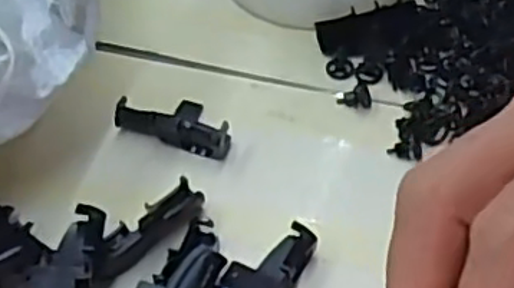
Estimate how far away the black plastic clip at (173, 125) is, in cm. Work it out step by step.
Edge pixels: (117, 103), (231, 140)
True size ≈ 4.4 cm
Size in the image = √((231 - 117)² + (140 - 103)²) = 120 px
Focal length ≈ 820 px
Distance from the camera = focal length × true size / size in the image = 820 × 4.4 / 120 = 30.1 cm
